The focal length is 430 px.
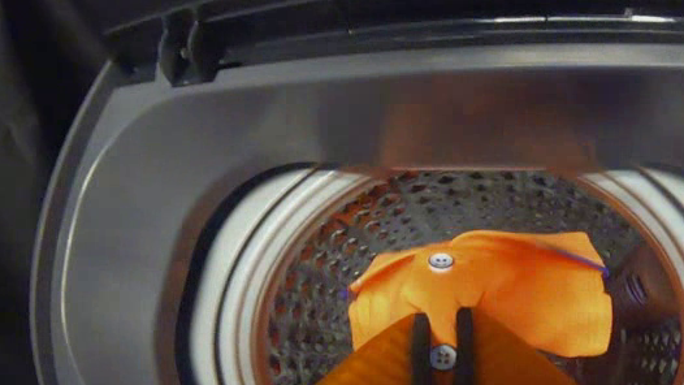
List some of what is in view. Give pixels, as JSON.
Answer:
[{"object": "white inner ring", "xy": [224, 305]}, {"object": "orange garment", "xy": [510, 292]}]

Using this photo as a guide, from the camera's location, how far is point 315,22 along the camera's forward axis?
165 mm

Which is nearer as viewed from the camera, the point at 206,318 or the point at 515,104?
the point at 515,104

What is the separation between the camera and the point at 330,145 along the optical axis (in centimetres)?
21.7

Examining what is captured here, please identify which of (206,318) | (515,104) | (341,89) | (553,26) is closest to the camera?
(553,26)

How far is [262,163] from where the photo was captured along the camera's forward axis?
25.1cm

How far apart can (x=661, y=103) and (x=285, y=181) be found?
0.215m

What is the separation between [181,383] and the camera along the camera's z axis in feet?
0.714

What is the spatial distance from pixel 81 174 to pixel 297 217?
13.6cm

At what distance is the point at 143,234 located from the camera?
0.727 feet

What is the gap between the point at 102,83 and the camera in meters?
0.212

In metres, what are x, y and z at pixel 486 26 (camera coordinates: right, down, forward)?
(0.051, -0.069, 0.137)

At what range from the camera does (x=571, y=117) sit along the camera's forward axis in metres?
0.142

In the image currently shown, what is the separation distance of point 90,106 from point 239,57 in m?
0.101

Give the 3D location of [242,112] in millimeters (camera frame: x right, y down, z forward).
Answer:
(-49, -42, 198)

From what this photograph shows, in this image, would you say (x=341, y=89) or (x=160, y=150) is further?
(x=160, y=150)

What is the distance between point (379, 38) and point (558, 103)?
75 mm

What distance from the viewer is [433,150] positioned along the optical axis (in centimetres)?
19.5
